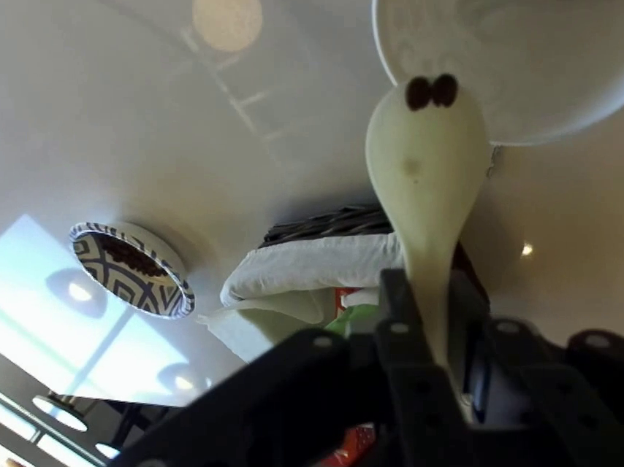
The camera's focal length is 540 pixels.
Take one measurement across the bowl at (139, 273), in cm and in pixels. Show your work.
True span ≈ 14.6 cm
Edge pixels: (73, 225), (194, 302)
Span in the image = √((194 - 73)² + (302 - 225)²) = 143 px
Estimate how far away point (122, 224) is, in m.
0.551
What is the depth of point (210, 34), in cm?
34.2
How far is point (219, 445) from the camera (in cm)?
8.9
